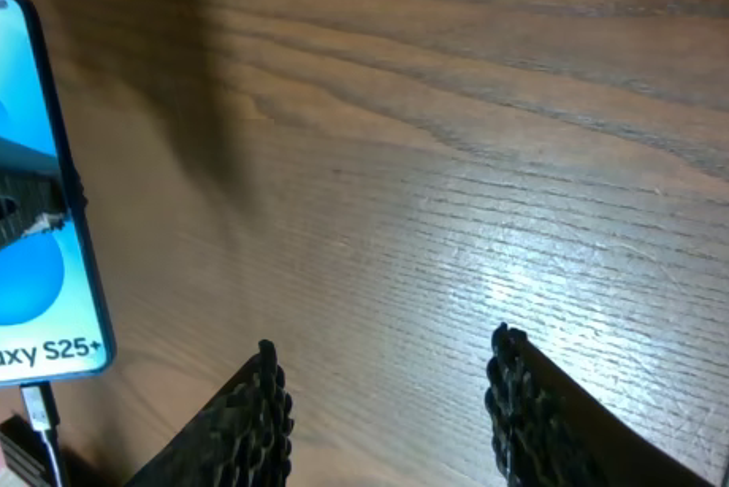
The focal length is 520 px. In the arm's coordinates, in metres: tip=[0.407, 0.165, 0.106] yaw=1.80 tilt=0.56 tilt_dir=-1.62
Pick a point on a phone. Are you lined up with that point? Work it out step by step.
Phone: pixel (11, 321)
Going straight down, the gripper lands at: (535, 219)
Error right in the image ≈ -0.183 m
Error up in the image ≈ -0.049 m
Image right, in the arm's axes = (cos(yaw), sin(yaw)) = (cos(1.80), sin(1.80)) = (-0.227, 0.974)
Image up, in the arm's axes = (-sin(yaw), cos(yaw)) = (-0.974, -0.227)
Move = error right × image right + error up × image up = -0.183 × (-0.227, 0.974) + (-0.049) × (-0.974, -0.227) = (0.089, -0.167) m
Target = tip + move = (0.407, 0.165) + (0.089, -0.167) = (0.496, -0.002) m
Distance to move = √(0.089² + (-0.167)²) = 0.189 m
Lined up (within 0.02 m)? 0.189 ≥ 0.02, so no
